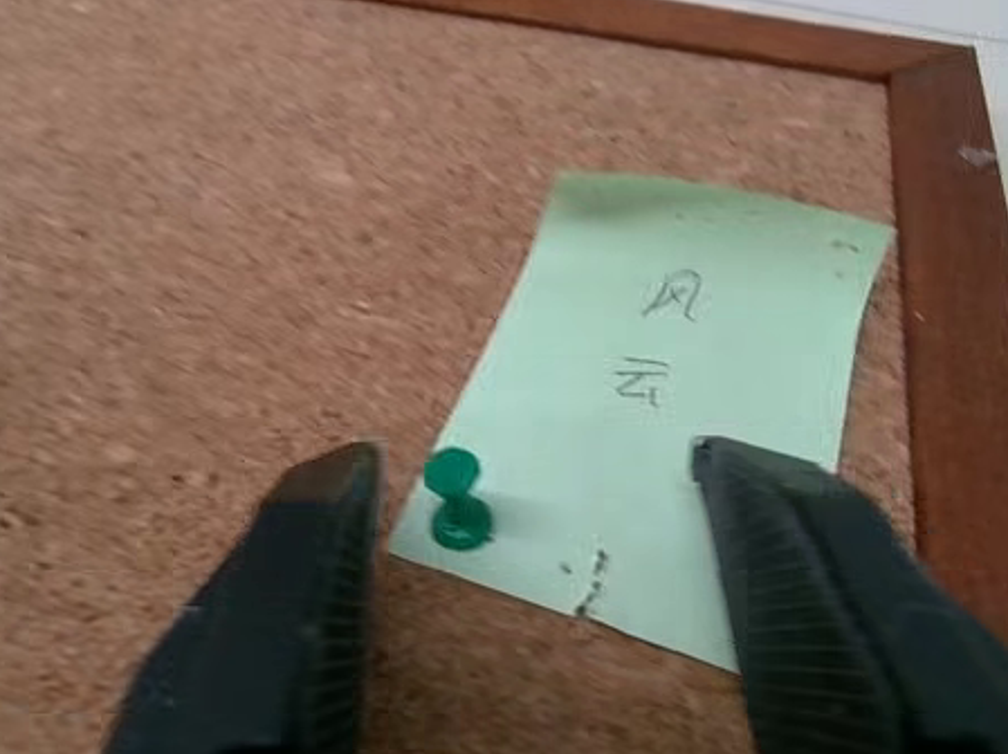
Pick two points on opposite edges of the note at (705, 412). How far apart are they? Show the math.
Real span ≈ 5.0 cm
Edges: (491, 339), (836, 458)
Span in the image = √((836 − 491)² + (458 − 339)²) = 365 px
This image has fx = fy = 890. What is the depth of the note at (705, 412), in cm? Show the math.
Depth = focal length × real span ÷ span in the image = 890 × 5.0 ÷ 365 = 12.2 cm
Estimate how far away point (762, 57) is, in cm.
18.2
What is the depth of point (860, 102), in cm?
17.4
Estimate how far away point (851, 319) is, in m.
0.133
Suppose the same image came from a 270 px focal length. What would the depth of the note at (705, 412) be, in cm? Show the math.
Depth = focal length × real span ÷ span in the image = 270 × 5.0 ÷ 365 = 3.7 cm
